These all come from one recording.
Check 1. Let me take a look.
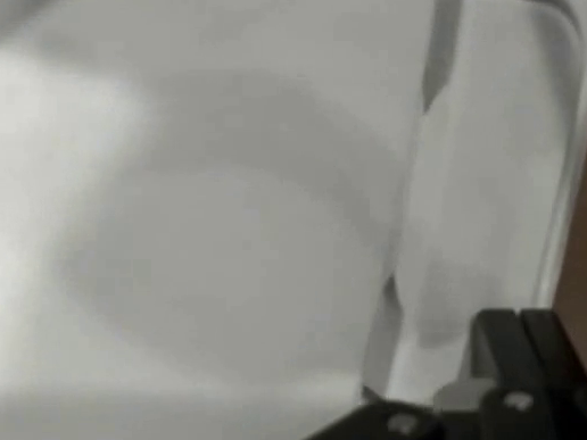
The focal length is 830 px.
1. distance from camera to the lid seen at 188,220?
~5.9 inches
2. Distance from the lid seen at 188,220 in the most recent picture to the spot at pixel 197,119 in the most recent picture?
~0.7 inches
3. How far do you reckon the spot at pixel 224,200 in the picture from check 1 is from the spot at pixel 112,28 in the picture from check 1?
~1.3 inches
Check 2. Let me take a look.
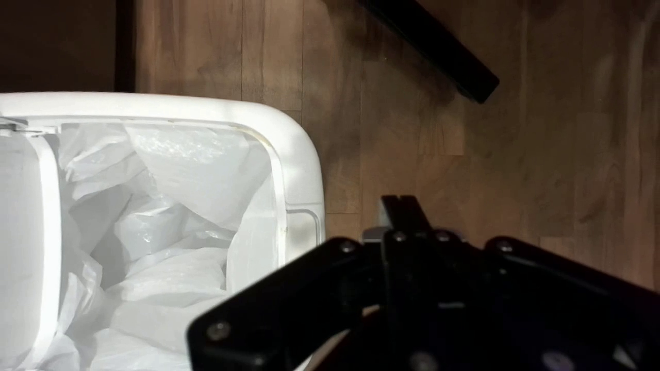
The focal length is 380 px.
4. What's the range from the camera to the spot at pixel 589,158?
~41.4 inches
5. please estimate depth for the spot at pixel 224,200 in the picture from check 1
~5.9 inches
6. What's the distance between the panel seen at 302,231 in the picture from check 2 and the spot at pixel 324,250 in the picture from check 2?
~10.9 inches
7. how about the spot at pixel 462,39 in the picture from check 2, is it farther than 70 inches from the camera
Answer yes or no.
no
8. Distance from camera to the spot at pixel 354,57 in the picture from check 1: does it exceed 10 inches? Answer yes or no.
no
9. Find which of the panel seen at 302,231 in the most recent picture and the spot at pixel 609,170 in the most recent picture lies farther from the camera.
the spot at pixel 609,170 in the most recent picture
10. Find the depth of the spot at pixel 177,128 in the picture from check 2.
~15.1 inches
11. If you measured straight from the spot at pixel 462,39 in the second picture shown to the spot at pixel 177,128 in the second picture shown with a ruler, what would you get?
~34.2 inches
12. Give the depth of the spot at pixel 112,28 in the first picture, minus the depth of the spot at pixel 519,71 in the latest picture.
-34.8 inches
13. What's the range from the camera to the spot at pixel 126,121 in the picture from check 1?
~5.7 inches
